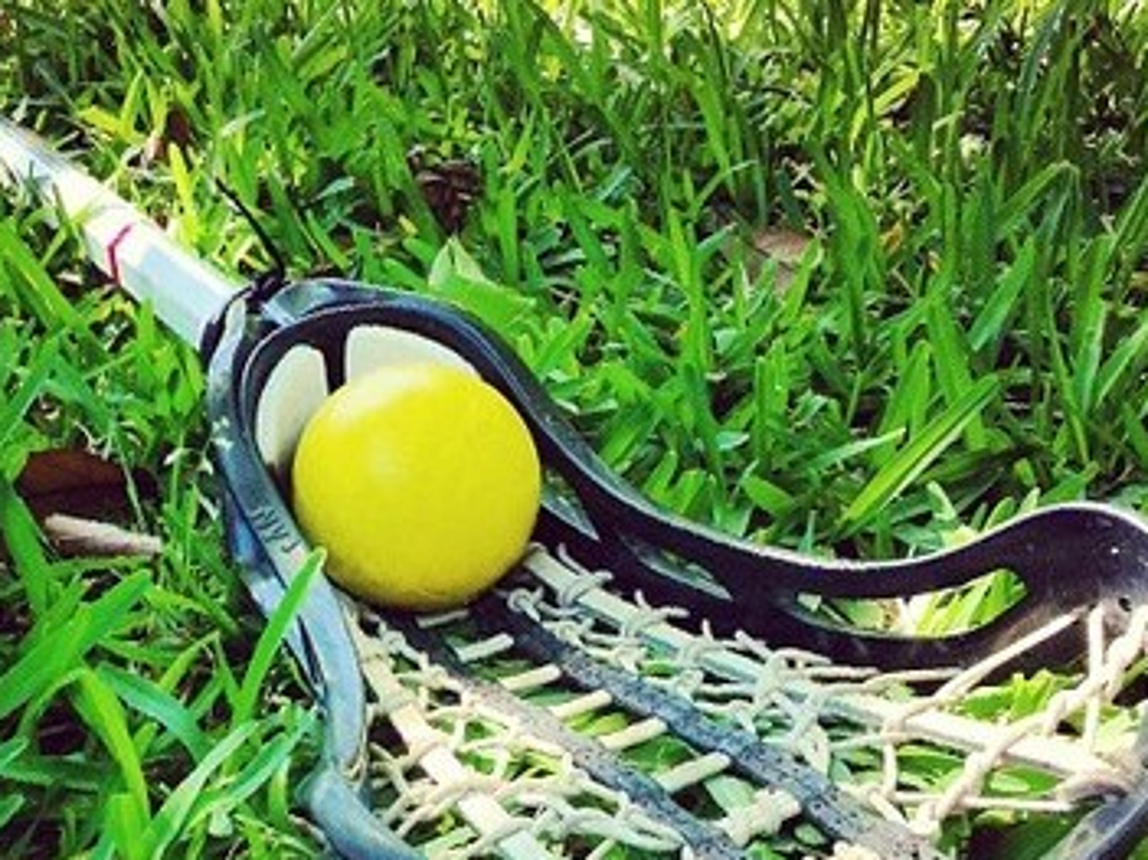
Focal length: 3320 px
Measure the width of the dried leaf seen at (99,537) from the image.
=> I'd estimate 1.0 centimeters.
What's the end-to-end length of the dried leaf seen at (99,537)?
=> Somewhere around 3.4 centimeters.
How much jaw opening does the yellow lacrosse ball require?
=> The yellow lacrosse ball: about 6.3 centimeters.
